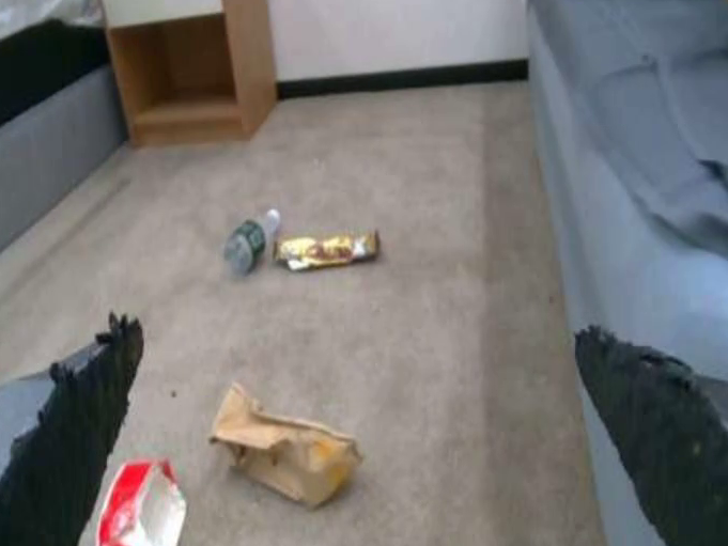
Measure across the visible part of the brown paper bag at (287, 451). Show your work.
True size ≈ 17.1 cm
Edge pixels: (216, 418), (345, 479)
Size in the image = √((345 − 216)² + (479 − 418)²) = 143 px
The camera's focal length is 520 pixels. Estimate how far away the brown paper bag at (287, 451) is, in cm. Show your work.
Distance from the camera = focal length × true size / size in the image = 520 × 17.1 / 143 = 62.2 cm
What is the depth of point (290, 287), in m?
0.970
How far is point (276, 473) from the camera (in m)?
0.631
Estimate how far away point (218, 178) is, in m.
1.393
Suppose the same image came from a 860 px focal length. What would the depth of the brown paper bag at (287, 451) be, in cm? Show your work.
Distance from the camera = focal length × true size / size in the image = 860 × 17.1 / 143 = 102.8 cm
